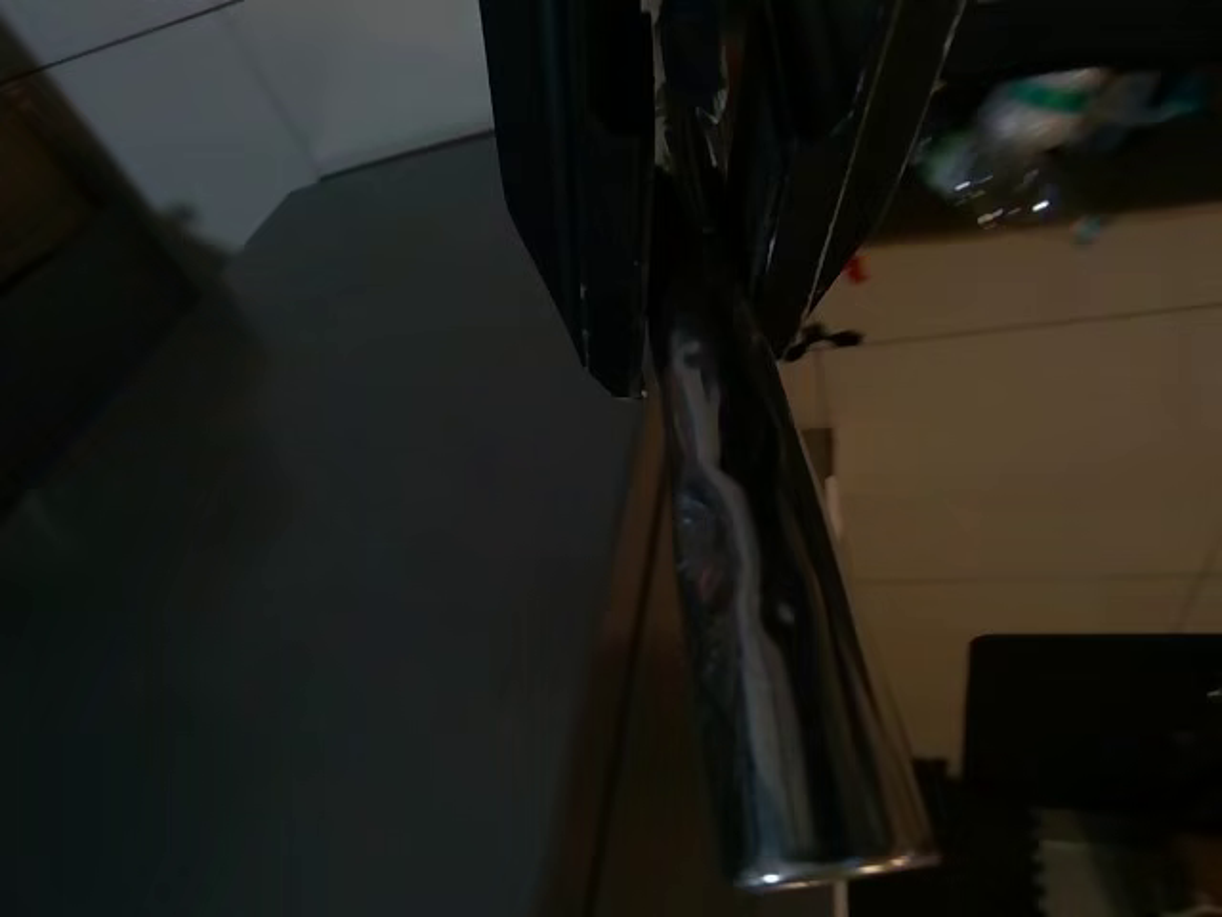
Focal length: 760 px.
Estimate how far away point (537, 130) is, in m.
0.07
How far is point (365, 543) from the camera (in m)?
0.40
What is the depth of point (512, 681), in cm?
31.9
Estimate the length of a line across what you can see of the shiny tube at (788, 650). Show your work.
Actual size ≈ 5.9 cm
Endpoints: (713, 266), (833, 879)
Size in pixels = √((833 - 713)² + (879 - 266)²) = 625 px
